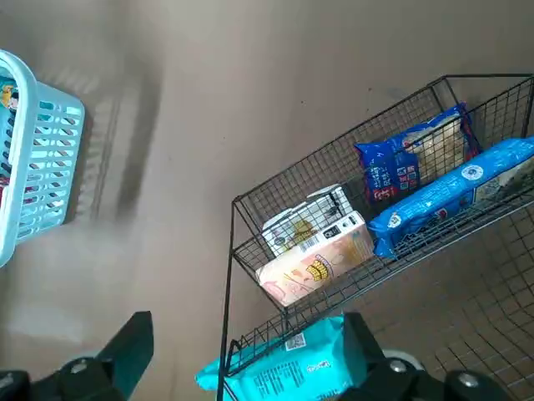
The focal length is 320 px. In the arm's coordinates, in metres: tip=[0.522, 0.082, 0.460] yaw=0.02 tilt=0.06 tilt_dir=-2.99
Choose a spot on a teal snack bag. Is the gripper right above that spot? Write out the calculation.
Teal snack bag: pixel (306, 368)
Spot straight below the gripper: (278, 201)
Gap right in the image ~ 0.032 m
Gap up in the image ~ -0.074 m
Image right, in the arm's axes = (cos(yaw), sin(yaw)) = (cos(0.02), sin(0.02)) = (1.000, 0.020)
Image up, in the arm's axes = (-sin(yaw), cos(yaw)) = (-0.020, 1.000)
Move = gap right * image right + gap up * image up = 0.032 * (1.000, 0.020) + (-0.074) * (-0.020, 1.000) = (0.033, -0.073) m
Target = tip + move = (0.522, 0.082) + (0.033, -0.073) = (0.555, 0.009) m
Distance to move = sqrt(0.033**2 + (-0.073)**2) = 0.080 m
Lined up (within 0.02 m)? 0.080 >= 0.02, so no
